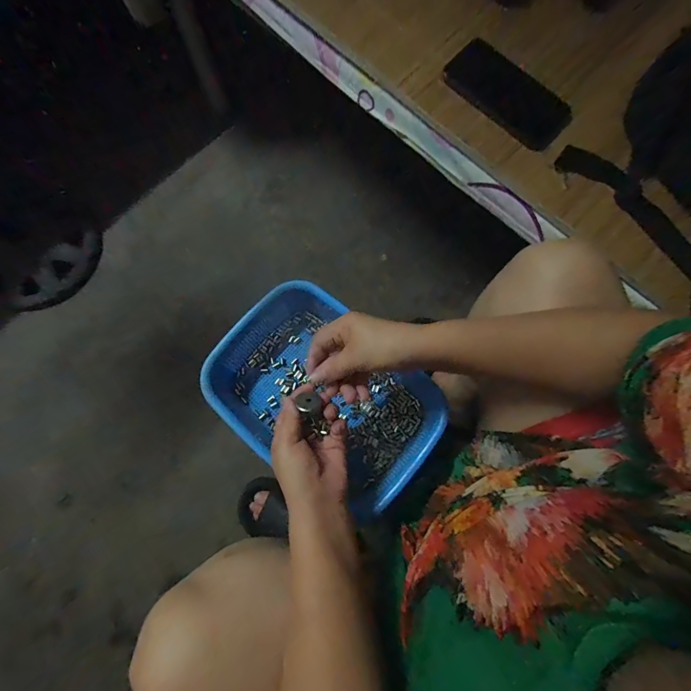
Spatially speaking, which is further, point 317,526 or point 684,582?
point 317,526

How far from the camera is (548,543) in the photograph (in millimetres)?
268

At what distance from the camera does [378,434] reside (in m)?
0.506

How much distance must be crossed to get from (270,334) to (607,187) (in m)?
0.479

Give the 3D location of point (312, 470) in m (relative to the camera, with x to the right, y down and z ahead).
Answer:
(-0.032, 0.122, 0.355)

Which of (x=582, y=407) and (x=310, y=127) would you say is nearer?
(x=582, y=407)

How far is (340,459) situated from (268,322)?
9.68 inches

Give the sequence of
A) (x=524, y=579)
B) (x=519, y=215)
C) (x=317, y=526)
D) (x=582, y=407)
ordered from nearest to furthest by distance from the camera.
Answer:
(x=524, y=579), (x=317, y=526), (x=582, y=407), (x=519, y=215)

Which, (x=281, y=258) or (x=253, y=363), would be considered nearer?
(x=253, y=363)

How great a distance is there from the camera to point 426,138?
493mm

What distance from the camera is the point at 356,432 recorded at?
19.91 inches

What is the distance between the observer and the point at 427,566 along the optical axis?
37.5 centimetres

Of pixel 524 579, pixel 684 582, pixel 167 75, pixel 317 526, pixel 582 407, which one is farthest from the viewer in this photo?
pixel 167 75

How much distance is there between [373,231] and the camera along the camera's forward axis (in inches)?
34.21

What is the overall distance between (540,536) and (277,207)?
2.922 ft

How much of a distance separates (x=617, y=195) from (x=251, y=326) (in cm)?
50.7

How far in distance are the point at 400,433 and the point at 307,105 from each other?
75.9 centimetres

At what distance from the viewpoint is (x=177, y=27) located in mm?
758

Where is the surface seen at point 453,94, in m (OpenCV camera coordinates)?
(0.146, -0.339, 0.491)

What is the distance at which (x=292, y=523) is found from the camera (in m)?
0.344

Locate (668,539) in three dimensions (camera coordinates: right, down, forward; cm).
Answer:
(19.2, 11.5, 21.6)

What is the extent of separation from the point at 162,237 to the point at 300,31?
0.578 metres

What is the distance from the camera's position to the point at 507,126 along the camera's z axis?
473 mm
